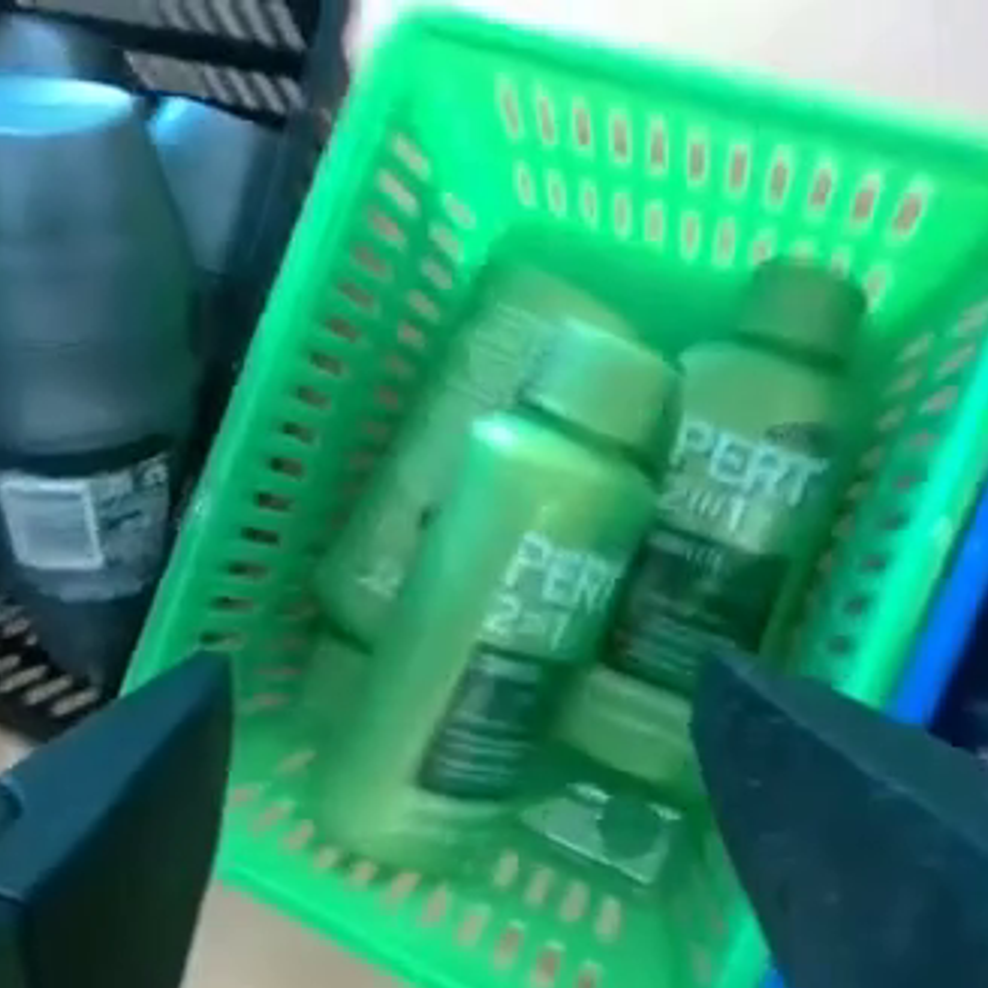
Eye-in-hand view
<question>Does the green bottle at pixel (501, 612) have a width larger than 8 centimeters? Format: JSON</question>
<answer>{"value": false}</answer>
<question>Check the length of the green bottle at pixel (501, 612). Report lengths in cm. Format: JSON</question>
<answer>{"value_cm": 9.9}</answer>
